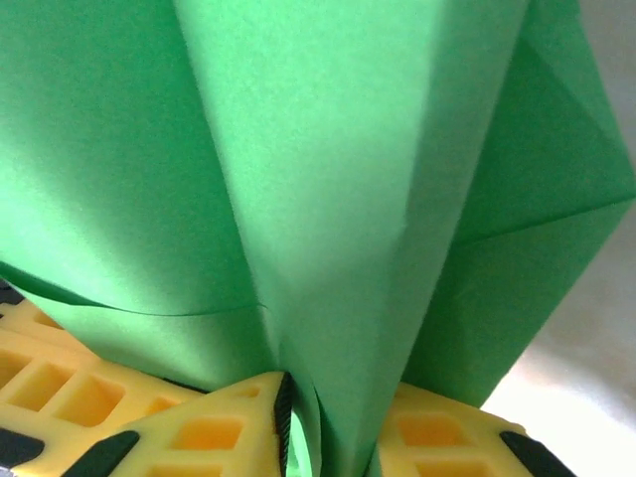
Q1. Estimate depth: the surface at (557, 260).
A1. 6.6 cm.

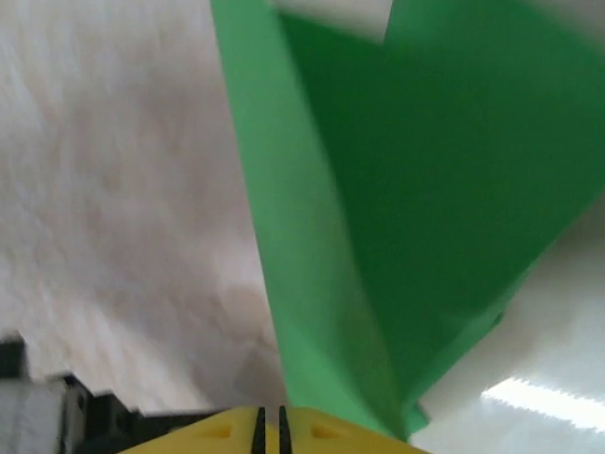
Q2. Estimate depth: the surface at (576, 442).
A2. 11.8 cm.

